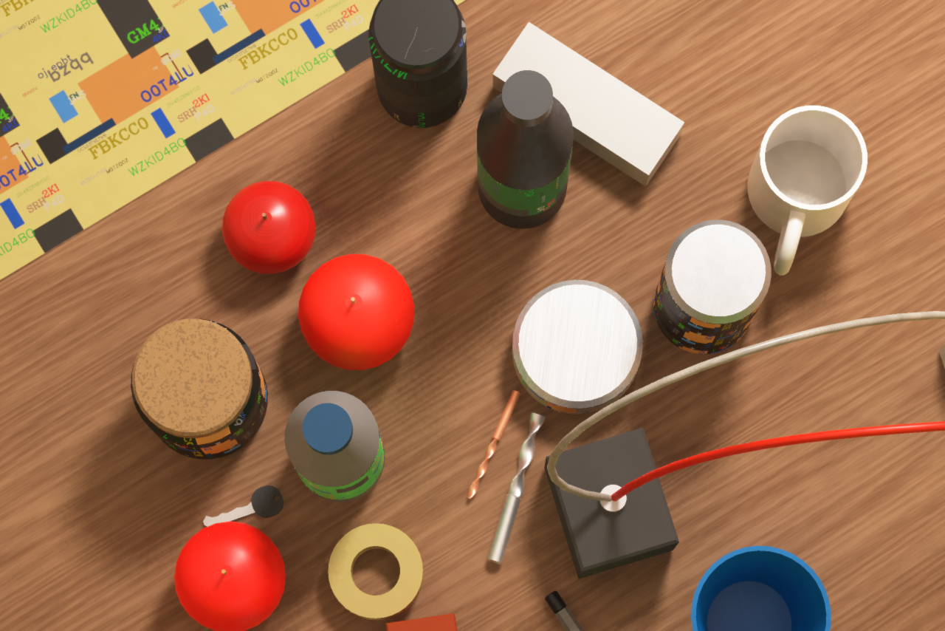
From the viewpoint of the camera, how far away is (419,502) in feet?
5.625

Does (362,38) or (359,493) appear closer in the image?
(359,493)

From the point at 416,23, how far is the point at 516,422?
0.279 meters

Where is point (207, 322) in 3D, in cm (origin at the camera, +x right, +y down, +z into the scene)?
(-16.6, 0.4, 163.7)

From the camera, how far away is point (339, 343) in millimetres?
1672

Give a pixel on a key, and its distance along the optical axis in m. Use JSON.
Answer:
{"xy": [256, 505], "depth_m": 1.712}

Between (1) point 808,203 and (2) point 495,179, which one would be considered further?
(1) point 808,203

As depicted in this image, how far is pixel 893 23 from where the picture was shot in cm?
177.1

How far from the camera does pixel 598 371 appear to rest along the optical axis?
1.694m

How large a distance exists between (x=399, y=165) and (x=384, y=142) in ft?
0.062

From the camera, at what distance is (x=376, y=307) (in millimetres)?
1669

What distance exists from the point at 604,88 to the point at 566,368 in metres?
0.190

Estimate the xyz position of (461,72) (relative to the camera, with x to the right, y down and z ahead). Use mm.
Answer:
(-7, -156, 1678)

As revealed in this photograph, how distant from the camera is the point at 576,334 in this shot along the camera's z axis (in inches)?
66.86

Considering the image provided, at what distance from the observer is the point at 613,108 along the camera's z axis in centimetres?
172.7

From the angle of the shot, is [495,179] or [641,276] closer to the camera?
[495,179]

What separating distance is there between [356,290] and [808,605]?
35.0 centimetres

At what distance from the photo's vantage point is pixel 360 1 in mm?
2726
